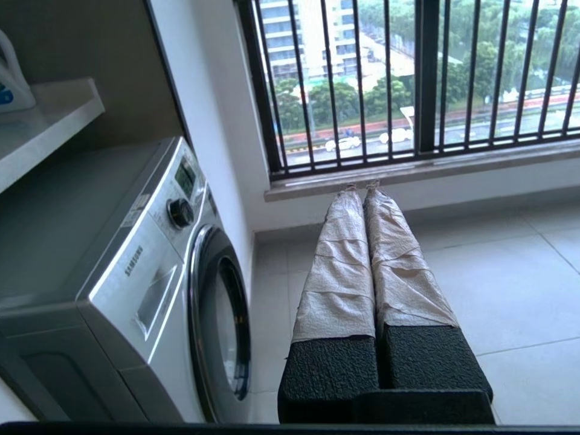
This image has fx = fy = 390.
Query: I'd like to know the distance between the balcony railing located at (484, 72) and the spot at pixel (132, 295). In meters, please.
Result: 1.823 meters
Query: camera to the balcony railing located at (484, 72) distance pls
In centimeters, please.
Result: 177.7 centimeters
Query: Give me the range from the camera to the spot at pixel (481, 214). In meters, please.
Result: 1.946 meters
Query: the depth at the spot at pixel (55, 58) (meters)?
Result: 1.033 meters
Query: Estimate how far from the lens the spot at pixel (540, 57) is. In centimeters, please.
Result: 173.8 centimeters
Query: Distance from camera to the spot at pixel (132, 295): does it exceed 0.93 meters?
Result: nope
